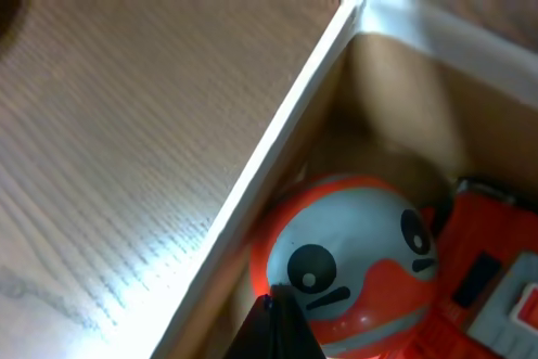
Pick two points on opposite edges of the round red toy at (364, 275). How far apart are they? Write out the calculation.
True size ~ 5.2 cm
Edge pixels: (280, 202), (417, 322)
Size in pixels = sqrt((417 - 280)**2 + (322 - 202)**2) = 182 px
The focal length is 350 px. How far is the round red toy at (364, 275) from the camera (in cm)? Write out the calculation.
Distance from the camera = focal length * true size / size in pixels = 350 * 5.2 / 182 = 10.0 cm
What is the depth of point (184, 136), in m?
0.171
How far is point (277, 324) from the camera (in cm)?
7.9
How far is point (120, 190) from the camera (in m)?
0.175
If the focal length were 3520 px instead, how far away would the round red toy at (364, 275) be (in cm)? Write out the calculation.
Distance from the camera = focal length * true size / size in pixels = 3520 * 5.2 / 182 = 100.6 cm
